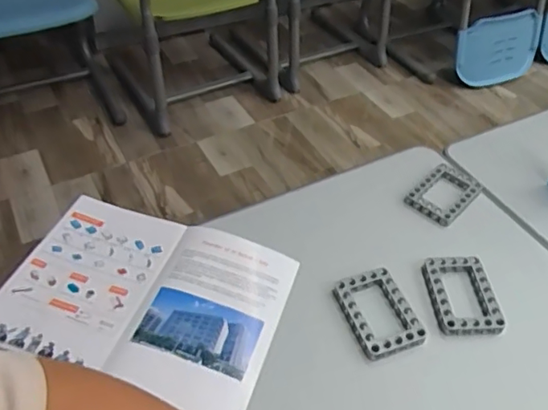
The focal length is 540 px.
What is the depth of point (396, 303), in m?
0.44
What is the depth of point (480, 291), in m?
0.45
